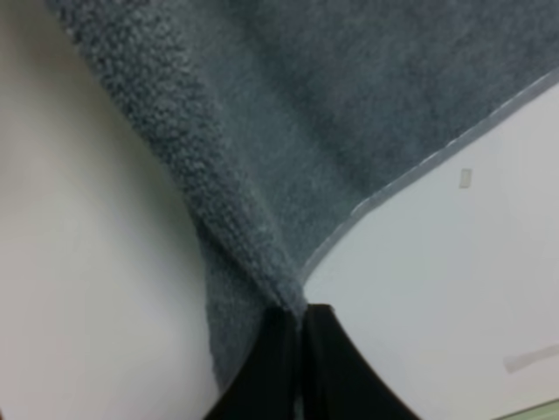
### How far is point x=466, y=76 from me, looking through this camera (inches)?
9.4 in

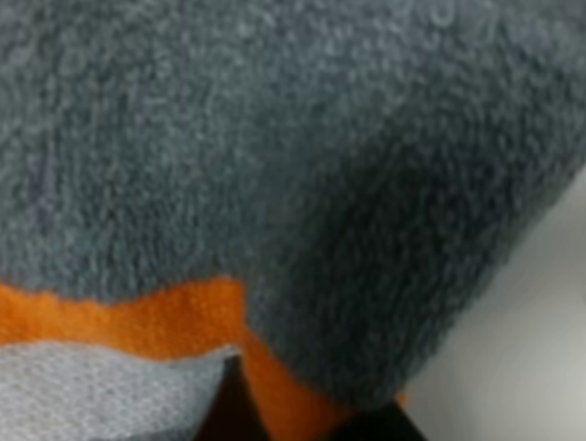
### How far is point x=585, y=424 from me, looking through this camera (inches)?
5.3 in

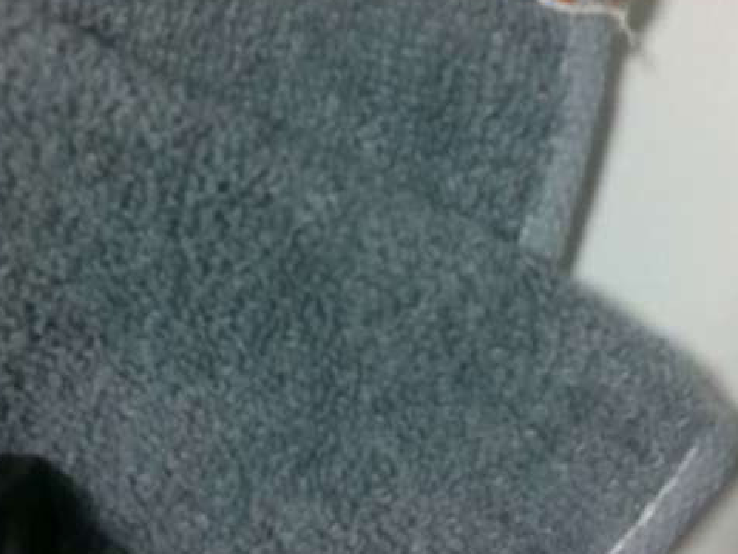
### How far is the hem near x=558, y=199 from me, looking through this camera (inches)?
4.2 in

